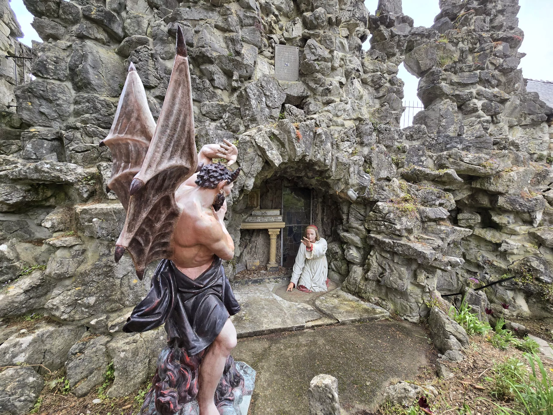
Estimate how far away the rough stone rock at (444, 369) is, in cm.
258.6
